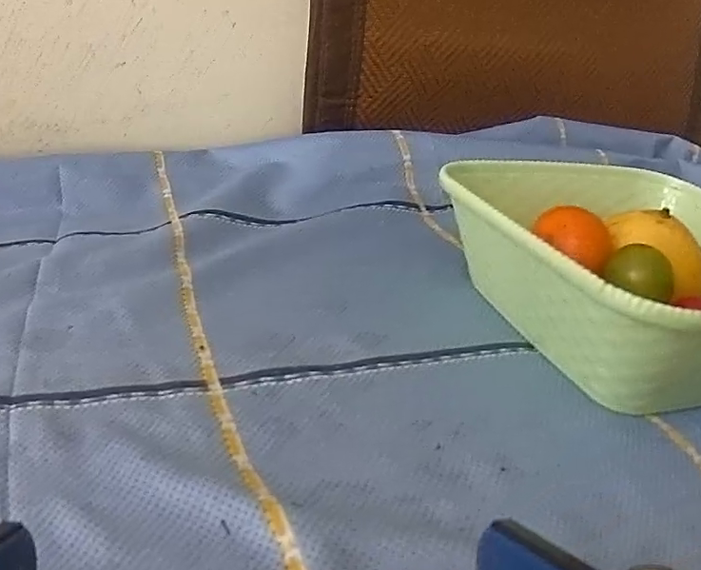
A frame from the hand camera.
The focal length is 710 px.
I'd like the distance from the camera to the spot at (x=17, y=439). 20.6 cm
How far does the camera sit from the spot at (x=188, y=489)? 19.4 cm
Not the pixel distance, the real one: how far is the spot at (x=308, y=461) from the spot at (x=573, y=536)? 8.4 cm
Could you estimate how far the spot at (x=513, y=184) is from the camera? 36.4 cm
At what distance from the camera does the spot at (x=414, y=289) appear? 33.3 cm
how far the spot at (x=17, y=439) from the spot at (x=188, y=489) 6.2 cm
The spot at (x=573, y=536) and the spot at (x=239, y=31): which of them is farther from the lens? The spot at (x=239, y=31)
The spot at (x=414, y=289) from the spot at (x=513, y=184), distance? 8.4 cm
